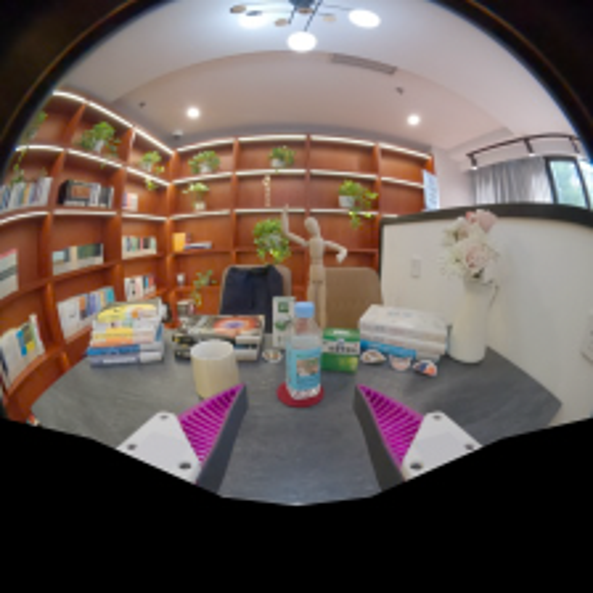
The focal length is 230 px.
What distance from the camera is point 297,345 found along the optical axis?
357 millimetres

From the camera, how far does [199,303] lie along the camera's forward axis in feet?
8.239

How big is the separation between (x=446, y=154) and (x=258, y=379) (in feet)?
10.334

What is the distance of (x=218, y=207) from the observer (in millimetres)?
2367

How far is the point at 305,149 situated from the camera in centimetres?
212.8

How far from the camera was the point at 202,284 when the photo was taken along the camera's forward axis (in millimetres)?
2458

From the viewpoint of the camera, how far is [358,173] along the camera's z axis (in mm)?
2180

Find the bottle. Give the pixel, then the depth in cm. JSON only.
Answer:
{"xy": [305, 361], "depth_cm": 36.1}

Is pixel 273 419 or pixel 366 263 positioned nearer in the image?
pixel 273 419

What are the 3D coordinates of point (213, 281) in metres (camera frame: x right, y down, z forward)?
(-0.998, -0.156, 2.596)

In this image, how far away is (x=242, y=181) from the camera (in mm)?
2310

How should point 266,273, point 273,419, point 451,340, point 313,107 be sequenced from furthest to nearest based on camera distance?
point 313,107
point 266,273
point 451,340
point 273,419

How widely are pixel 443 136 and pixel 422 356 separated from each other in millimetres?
2680

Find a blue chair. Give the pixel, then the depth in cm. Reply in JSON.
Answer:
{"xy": [255, 287], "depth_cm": 116.7}

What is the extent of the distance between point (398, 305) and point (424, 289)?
0.291 meters

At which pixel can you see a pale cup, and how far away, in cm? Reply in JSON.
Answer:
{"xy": [213, 366], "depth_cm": 34.8}

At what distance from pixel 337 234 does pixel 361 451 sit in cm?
239.8

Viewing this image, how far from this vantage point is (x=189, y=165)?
7.239 ft

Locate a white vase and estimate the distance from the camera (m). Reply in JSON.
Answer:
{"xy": [472, 313], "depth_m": 0.432}

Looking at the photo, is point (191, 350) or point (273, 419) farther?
point (191, 350)

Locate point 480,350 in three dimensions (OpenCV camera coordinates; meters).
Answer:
(0.456, 0.139, 0.427)

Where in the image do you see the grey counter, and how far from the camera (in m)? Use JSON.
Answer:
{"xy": [292, 438], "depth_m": 0.289}
